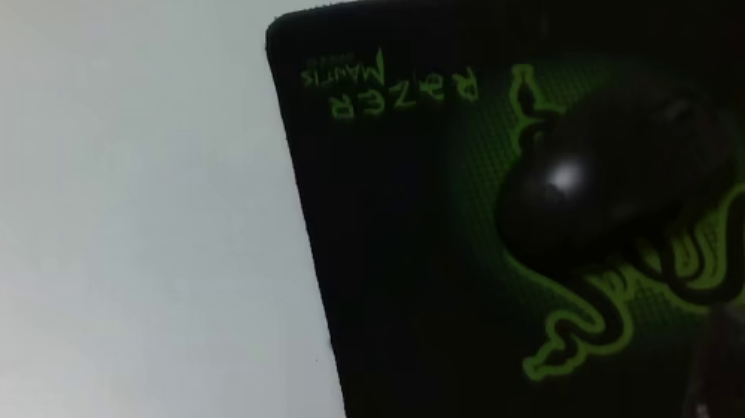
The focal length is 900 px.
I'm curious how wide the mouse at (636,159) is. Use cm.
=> 6.0
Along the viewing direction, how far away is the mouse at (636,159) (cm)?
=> 36.2
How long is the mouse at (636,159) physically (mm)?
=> 108
